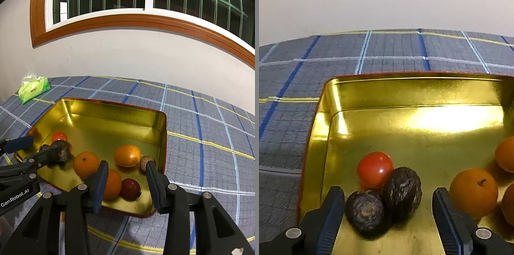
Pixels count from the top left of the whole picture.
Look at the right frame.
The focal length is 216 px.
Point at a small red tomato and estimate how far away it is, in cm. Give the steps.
Location: (375, 169)
Edge pixels: (357, 174), (393, 166)
Span in the image = √((393 - 357)² + (174 - 166)²) = 37 px
Real span ≈ 3.0 cm
Depth = focal length × real span / span in the image = 216 × 3.0 / 37 = 17.5 cm
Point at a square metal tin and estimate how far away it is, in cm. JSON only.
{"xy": [421, 109], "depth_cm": 24.5}
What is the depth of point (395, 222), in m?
0.161
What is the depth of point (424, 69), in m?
0.309
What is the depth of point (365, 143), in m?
0.217
